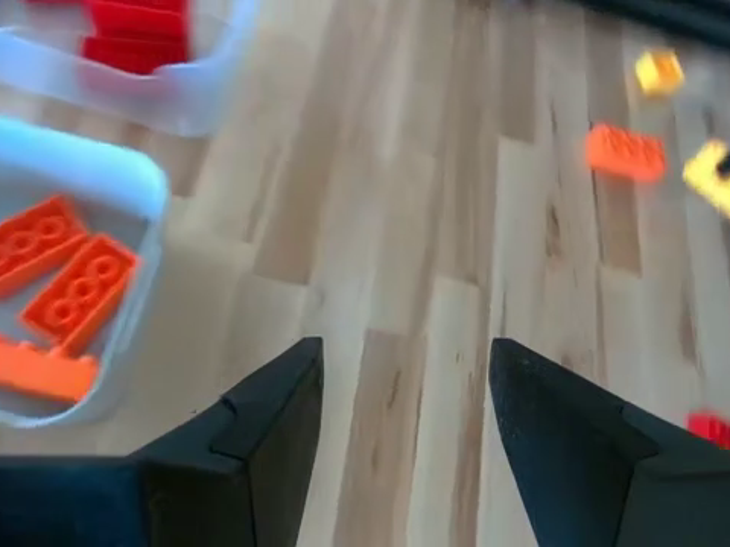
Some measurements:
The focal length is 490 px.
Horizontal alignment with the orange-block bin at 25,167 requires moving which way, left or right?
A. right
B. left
B.
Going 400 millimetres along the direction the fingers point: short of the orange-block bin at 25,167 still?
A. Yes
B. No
B.
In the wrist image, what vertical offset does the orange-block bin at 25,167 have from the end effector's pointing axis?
Up by 20 millimetres.
